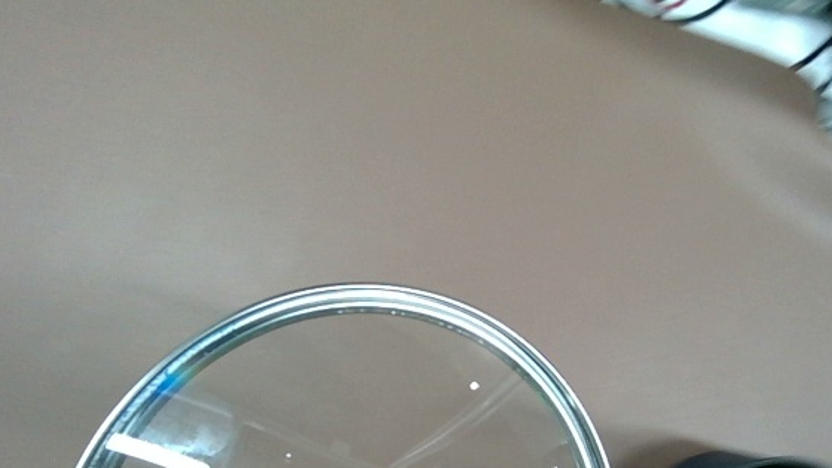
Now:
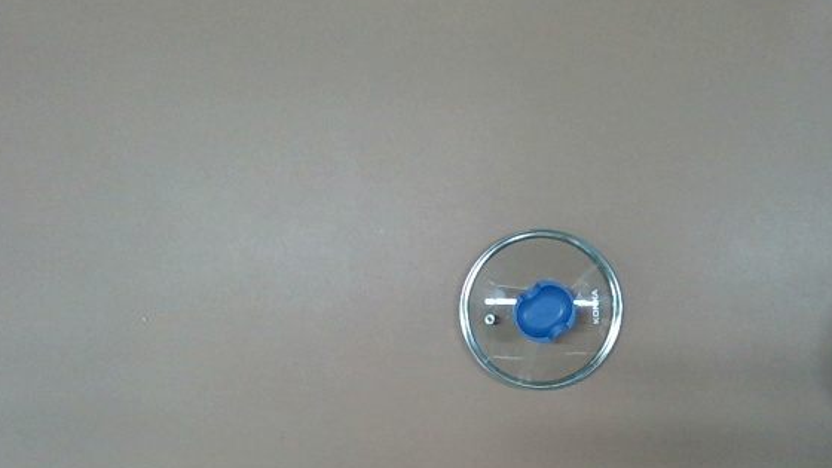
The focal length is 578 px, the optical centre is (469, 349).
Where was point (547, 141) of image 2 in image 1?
[270, 130]
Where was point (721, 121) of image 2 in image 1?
[497, 178]
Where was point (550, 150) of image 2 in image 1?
[271, 142]
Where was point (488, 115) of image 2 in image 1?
[203, 71]
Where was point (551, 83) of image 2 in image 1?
[299, 62]
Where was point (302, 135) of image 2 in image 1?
out of view
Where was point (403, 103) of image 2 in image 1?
[91, 15]
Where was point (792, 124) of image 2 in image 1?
[581, 210]
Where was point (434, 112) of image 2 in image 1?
[131, 42]
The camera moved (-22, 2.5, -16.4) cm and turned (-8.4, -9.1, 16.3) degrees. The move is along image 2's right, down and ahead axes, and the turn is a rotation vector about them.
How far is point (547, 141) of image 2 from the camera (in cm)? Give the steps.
In image 1: (270, 130)
Lens distortion: small
Without the rotation = (270, 130) rotated by (8.4, 9.1, -16.3) degrees = (293, 96)
Parallax in x = 293 - 547 = -254 px
Pixels from centre = 293 - 469 = -176 px
Depth = (focal length · move right - pixels from centre · move ahead) / parallax = (578 · (-22) - (-176) · (-16.4)) / (-254) = (-12716 - 2886.4) / (-254) = -15602.4 / (-254) = 61.4 cm
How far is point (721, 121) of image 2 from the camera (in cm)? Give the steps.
In image 1: (497, 178)
Lens distortion: small
Without the rotation = (497, 178) rotated by (8.4, 9.1, -16.3) degrees = (528, 64)
Parallax in x = 528 - 721 = -193 px
Pixels from centre = 528 - 469 = 59 px
Depth = (focal length · move right - pixels from centre · move ahead) / parallax = (578 · (-22) - 59 · (-16.4)) / (-193) = (-12716 - (-967.6)) / (-193) = -11748.4 / (-193) = 60.9 cm
